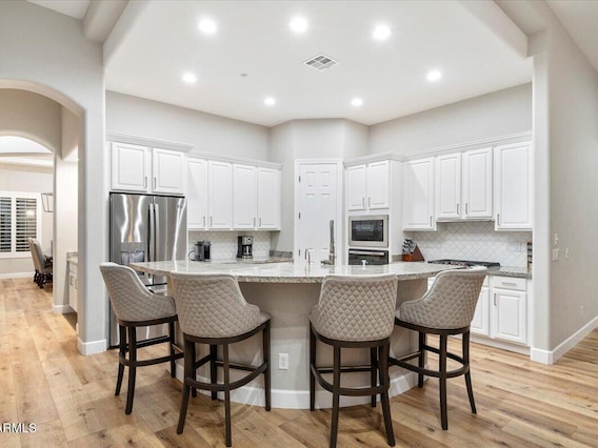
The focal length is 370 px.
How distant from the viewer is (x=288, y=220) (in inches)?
240

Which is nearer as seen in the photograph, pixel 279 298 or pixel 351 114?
pixel 279 298

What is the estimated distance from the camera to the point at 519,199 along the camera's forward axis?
428 cm

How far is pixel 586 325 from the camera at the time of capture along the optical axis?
182 inches

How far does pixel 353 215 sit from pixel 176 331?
3429 mm

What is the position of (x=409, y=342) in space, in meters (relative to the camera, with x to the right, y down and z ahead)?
(0.90, 0.97, 3.01)

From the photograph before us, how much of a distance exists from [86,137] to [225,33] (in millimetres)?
1892

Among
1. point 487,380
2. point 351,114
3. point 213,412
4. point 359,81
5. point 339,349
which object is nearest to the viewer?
point 339,349

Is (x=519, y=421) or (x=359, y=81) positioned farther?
(x=359, y=81)

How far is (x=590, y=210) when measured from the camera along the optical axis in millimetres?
4683

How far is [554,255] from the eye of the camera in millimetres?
3703

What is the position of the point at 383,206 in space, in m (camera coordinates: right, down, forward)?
(1.23, -0.25, 5.35)

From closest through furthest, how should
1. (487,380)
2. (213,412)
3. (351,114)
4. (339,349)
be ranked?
(339,349) < (213,412) < (487,380) < (351,114)

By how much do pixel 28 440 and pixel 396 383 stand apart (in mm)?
2552

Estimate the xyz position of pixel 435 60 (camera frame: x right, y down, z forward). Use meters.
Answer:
(1.45, -1.75, 3.92)

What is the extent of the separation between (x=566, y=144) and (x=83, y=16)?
5.30m

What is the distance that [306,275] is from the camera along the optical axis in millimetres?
2438

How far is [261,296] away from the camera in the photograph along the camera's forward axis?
9.02 ft

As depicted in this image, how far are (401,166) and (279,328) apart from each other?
359 centimetres

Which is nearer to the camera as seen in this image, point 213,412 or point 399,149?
point 213,412

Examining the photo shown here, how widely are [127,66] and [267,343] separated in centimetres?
340

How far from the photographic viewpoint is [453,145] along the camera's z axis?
4848 millimetres

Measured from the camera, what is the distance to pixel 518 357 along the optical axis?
388 centimetres
